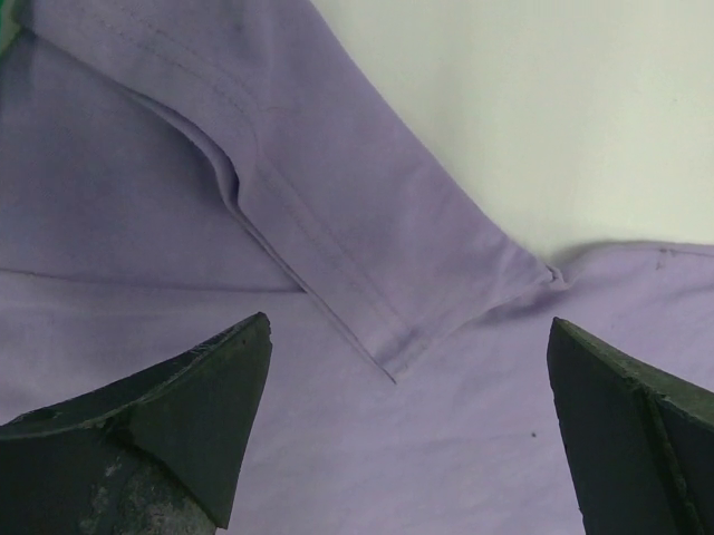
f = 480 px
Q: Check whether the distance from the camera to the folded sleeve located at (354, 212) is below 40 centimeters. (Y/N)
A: Y
